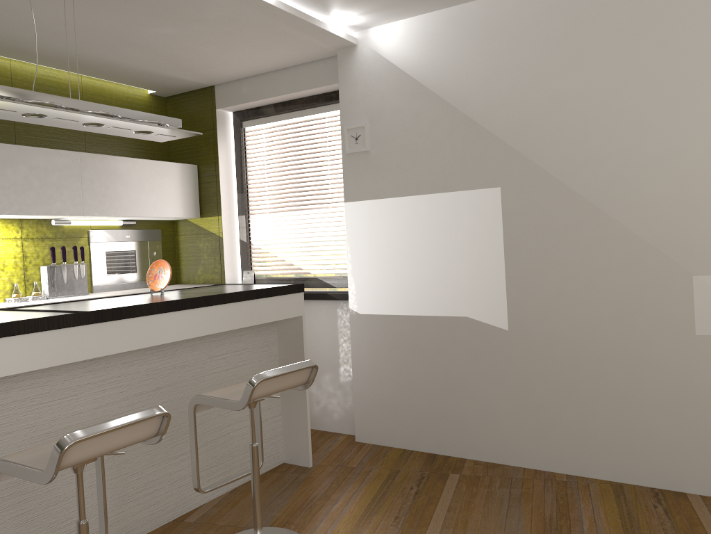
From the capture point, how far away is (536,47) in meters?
3.45

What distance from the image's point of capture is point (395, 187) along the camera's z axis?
3.97 meters

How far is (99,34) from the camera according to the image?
3.65 m

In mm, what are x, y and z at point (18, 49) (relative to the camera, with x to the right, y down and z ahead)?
(-2098, -1355, 3832)

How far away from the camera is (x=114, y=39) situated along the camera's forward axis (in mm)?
3740

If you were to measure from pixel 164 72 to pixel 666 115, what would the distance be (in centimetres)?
332

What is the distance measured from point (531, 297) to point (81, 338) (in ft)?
7.77

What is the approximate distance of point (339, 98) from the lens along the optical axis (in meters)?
4.16

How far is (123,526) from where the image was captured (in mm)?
2889

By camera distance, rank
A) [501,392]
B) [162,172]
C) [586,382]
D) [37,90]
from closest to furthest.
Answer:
[586,382]
[501,392]
[37,90]
[162,172]

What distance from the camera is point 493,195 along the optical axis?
143 inches

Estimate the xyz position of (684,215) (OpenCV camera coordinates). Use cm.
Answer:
(166, -26, 311)

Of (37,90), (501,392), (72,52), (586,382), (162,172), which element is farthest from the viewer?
(162,172)

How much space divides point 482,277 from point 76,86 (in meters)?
3.22

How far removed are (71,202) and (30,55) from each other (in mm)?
965

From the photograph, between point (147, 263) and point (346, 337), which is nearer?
point (346, 337)

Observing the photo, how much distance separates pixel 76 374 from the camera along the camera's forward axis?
270 centimetres

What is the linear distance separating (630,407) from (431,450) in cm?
125

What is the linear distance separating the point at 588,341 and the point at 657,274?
0.51m

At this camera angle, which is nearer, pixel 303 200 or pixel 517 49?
pixel 517 49

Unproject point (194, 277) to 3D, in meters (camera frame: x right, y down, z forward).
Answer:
(-1.34, 0.09, 5.15)

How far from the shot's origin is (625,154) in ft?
10.6

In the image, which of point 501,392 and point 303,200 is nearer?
point 501,392
